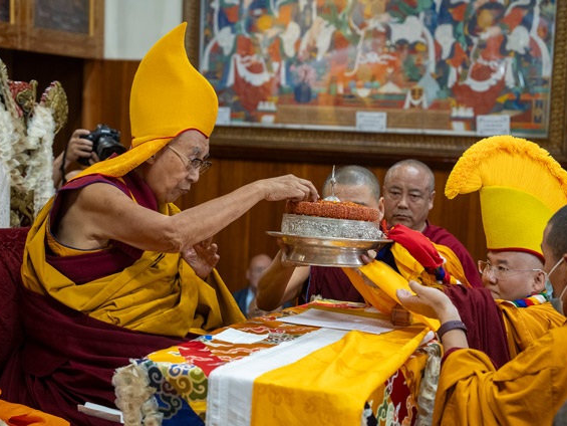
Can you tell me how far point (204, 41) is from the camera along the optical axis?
6.70 m

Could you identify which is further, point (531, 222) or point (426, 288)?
point (531, 222)

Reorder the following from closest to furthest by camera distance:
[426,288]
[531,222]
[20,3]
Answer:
[426,288], [531,222], [20,3]

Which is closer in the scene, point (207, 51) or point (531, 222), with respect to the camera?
point (531, 222)

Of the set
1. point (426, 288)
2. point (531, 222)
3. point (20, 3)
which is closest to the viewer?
point (426, 288)

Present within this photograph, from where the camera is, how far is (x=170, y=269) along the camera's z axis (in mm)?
2648

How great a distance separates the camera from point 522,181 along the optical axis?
275 centimetres

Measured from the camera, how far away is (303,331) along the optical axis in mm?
2337

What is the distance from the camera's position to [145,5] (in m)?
6.68

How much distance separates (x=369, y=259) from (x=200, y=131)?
0.71 meters

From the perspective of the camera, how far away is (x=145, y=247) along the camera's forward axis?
97.1 inches

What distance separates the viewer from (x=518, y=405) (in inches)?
78.6

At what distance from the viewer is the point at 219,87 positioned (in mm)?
6670

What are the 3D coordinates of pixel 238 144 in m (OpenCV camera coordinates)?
(-0.36, -0.54, 6.54)

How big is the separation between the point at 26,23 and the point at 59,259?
379cm

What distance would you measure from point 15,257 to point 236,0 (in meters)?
4.28

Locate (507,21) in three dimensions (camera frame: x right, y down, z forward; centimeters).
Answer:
(157, -134, 577)

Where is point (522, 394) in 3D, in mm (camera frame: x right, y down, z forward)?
(577, 437, 1984)

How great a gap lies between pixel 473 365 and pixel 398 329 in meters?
0.32

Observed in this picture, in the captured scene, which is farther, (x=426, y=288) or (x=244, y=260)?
(x=244, y=260)

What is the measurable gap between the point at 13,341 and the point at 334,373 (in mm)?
1246

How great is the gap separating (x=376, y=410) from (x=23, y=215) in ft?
7.41

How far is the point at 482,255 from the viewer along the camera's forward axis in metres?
5.82
